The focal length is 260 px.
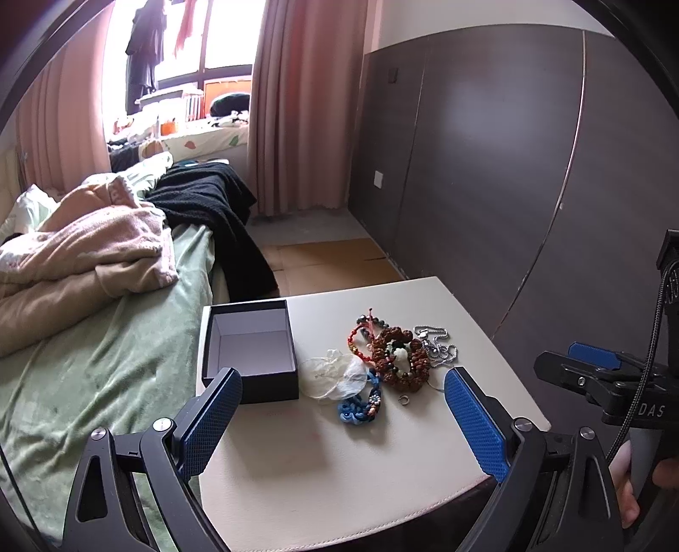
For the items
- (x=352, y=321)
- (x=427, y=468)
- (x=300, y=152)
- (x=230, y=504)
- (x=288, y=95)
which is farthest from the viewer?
(x=300, y=152)

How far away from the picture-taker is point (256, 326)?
35.1 cm

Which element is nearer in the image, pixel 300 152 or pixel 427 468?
pixel 427 468

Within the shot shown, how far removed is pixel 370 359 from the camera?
34.3 cm

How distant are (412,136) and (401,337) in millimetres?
1020

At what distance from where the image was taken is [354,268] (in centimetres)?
129.8

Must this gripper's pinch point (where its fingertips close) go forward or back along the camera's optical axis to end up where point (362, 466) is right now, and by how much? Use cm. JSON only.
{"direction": "forward", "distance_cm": 10.0}

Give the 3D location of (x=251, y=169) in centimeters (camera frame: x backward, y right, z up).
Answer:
(-137.4, -54.3, 75.2)

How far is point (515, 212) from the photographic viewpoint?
60.6 centimetres

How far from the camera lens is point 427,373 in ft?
1.030

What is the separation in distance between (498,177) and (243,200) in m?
1.073

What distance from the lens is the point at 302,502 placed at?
19.4 cm

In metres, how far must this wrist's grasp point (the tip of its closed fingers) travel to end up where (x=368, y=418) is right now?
0.169

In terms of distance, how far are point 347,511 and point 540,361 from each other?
216 mm

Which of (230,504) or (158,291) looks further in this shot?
(158,291)

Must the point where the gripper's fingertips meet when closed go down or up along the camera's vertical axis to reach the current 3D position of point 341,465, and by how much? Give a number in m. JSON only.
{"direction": "down", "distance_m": 0.142}

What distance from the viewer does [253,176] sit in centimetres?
141.0

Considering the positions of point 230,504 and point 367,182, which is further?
point 367,182

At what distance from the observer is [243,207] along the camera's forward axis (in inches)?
45.02

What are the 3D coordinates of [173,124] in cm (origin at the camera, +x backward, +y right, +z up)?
(-128.5, -121.0, 122.9)

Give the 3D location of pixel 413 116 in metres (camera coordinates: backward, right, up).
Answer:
(-0.934, 0.323, 0.797)

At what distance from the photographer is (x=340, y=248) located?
144.3 cm

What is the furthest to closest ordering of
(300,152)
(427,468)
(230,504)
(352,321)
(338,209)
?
(338,209) > (300,152) > (352,321) > (427,468) > (230,504)

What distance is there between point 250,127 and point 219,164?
13.73 inches

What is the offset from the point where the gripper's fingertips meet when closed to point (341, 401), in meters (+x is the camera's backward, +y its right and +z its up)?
(-0.164, 0.001, -0.092)

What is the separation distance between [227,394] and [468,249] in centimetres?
90.8

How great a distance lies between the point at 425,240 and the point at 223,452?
3.446 feet
